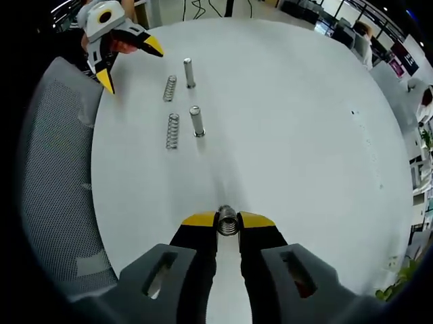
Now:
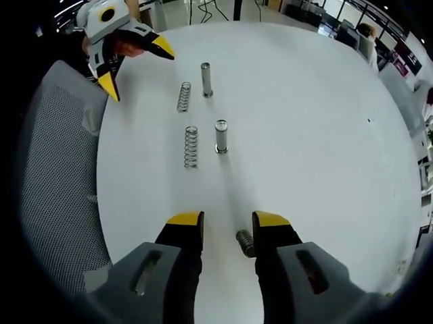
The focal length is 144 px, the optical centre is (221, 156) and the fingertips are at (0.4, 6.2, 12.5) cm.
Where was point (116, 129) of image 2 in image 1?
[109, 120]
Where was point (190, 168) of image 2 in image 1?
[171, 150]
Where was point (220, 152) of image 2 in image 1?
[198, 135]
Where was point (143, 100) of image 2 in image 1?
[134, 92]
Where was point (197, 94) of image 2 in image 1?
[182, 86]
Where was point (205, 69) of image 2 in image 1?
[187, 63]
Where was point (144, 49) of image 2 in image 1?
[137, 47]
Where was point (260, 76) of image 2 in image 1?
[242, 69]
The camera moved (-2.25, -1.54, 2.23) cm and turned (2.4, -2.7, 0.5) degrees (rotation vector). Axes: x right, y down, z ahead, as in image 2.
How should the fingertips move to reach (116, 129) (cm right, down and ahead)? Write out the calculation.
In image 1: (109, 120)
Lens distortion: too large to triangulate
Depth by eye: about 19.4 cm
Right of the camera: about -18.2 cm
Down from the camera: about -4.5 cm
Offset = (right, down, depth) - fingertips = (-18.2, -4.5, 19.4) - (0.4, 6.2, 12.5) = (-18.6, -10.7, 6.9) cm
If I closed now, would that point be between the fingertips? no
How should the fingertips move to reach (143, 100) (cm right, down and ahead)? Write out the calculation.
In image 1: (134, 92)
Lens distortion: too large to triangulate
Depth by eye: about 21.8 cm
Right of the camera: about -14.3 cm
Down from the camera: about -10.2 cm
Offset = (right, down, depth) - fingertips = (-14.3, -10.2, 21.8) - (0.4, 6.2, 12.5) = (-14.7, -16.4, 9.3) cm
If I closed now, would that point be between the fingertips? no
